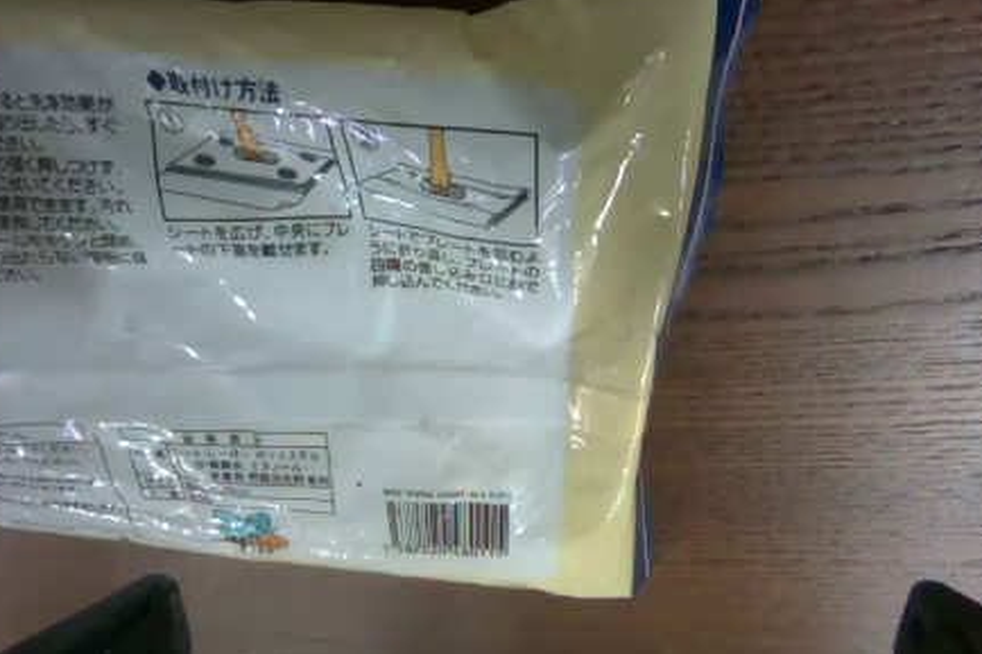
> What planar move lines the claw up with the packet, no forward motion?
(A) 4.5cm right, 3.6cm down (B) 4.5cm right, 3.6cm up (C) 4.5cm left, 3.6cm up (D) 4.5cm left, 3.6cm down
C
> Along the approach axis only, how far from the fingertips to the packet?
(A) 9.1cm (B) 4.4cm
B
